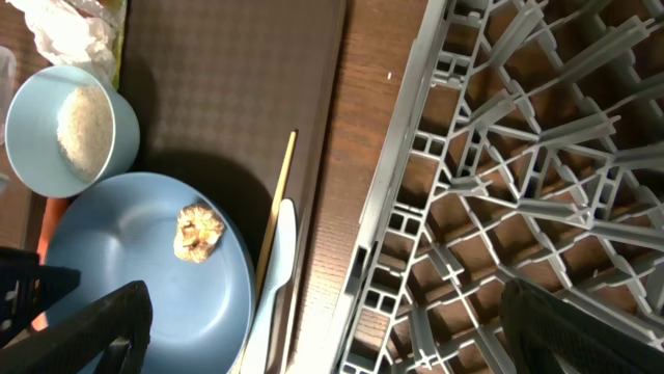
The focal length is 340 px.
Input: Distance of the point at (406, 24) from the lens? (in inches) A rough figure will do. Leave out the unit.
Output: 12
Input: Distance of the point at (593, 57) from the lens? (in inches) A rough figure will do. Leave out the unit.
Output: 8
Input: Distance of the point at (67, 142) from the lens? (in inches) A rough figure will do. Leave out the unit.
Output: 14
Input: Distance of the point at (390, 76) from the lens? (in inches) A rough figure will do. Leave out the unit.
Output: 12
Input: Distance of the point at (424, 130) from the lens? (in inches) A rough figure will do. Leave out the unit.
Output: 11
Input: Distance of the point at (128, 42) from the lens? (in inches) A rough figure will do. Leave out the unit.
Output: 14
